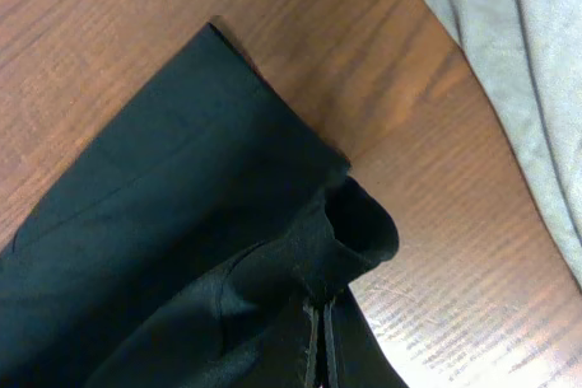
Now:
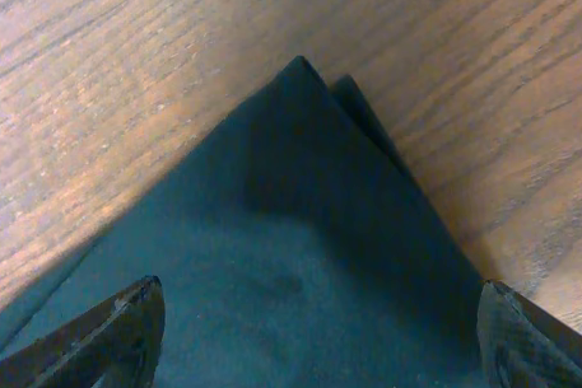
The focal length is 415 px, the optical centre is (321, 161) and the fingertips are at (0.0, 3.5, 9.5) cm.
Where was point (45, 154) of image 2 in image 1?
[34, 116]
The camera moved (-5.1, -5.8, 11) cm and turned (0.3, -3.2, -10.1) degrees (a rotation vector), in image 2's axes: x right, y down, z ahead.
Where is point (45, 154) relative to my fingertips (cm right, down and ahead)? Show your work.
Same point in image 1: (34, 116)
Lens distortion: small
Without the rotation = (34, 116) rotated by (-0.3, 3.2, 10.1) degrees = (79, 74)
Parallax in y = 74 - 154 = -80 px
Pixels from centre = 74 - 161 = -87 px
Depth = (focal length * move down - pixels from centre * move ahead) / parallax = (415 * (-5.8) - (-87) * 11) / (-80) = (-2407 - (-957)) / (-80) = -1450 / (-80) = 18.1 cm
Right of the camera ≈ -12.2 cm
Down from the camera ≈ -0.3 cm
Offset = (right, down, depth) - fingertips = (-12.2, -0.3, 18.1) - (0.0, 3.5, 9.5) = (-12.2, -3.8, 8.6) cm
Between the fingers? no
